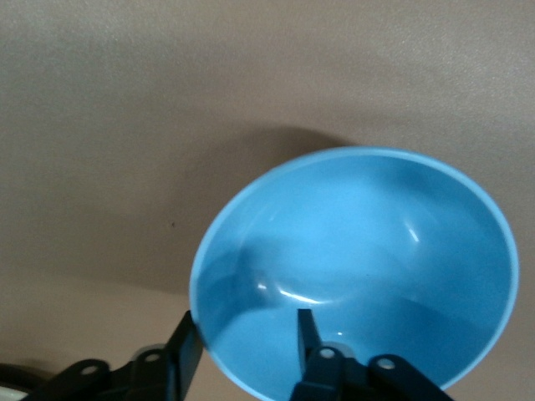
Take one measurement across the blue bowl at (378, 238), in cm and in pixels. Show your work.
Real span ≈ 12.7 cm
Edge pixels: (189, 283), (516, 258)
Span in pixels = √((516 − 189)² + (283 − 258)²) = 328 px
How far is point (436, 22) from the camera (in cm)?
14.5
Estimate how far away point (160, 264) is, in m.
0.193
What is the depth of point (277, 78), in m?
0.154
